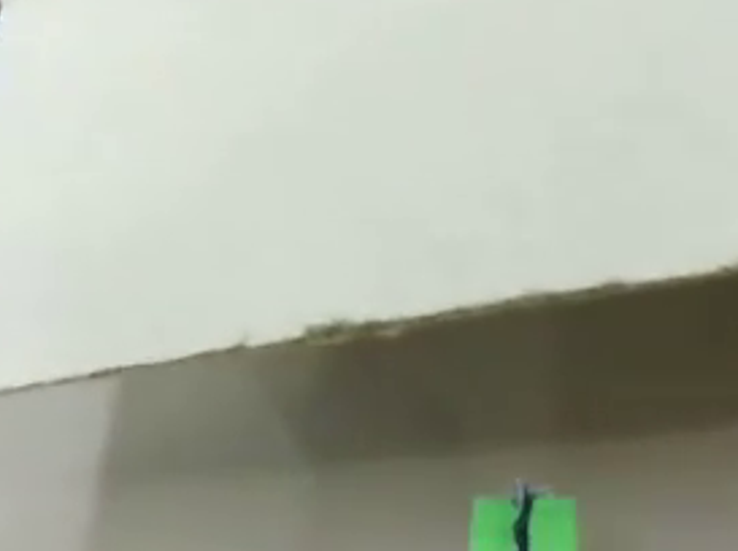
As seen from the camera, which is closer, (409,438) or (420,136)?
(420,136)

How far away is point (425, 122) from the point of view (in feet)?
0.60

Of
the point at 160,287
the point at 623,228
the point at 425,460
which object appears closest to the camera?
the point at 623,228

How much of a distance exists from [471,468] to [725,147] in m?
0.12

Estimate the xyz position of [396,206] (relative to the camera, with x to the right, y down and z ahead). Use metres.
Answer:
(0.005, -0.012, 0.176)

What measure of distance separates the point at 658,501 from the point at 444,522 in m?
0.06

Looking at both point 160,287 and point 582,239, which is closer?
point 582,239

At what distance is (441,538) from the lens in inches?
9.40

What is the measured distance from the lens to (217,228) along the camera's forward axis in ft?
0.63

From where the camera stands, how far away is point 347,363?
0.922 feet

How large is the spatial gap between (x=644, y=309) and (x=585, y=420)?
0.109 ft

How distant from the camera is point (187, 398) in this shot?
11.99 inches

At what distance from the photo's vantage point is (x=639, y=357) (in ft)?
0.78

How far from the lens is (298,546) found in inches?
10.14

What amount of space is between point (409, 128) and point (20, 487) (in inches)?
8.42

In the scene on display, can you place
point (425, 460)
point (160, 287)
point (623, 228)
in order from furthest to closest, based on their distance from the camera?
point (425, 460), point (160, 287), point (623, 228)

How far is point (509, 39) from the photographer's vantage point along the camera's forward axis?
18.4 cm

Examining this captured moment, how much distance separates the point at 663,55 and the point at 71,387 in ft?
0.79

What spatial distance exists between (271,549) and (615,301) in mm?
114

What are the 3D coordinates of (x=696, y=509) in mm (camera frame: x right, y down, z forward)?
(74, 54, 212)

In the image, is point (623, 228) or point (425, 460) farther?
point (425, 460)

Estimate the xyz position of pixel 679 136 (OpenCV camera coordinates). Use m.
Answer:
(0.052, -0.024, 0.160)

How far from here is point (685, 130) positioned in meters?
0.16
